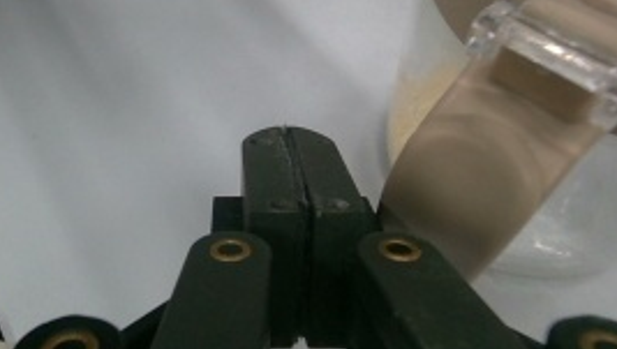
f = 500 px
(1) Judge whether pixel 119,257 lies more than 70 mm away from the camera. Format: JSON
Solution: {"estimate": true}
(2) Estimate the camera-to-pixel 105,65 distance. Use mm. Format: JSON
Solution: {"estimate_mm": 186}
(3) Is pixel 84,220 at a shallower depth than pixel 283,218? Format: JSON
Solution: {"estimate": false}
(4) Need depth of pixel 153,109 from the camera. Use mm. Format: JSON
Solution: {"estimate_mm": 175}
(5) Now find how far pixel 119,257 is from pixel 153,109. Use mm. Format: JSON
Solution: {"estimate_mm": 55}
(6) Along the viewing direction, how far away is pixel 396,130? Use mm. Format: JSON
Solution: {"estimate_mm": 159}
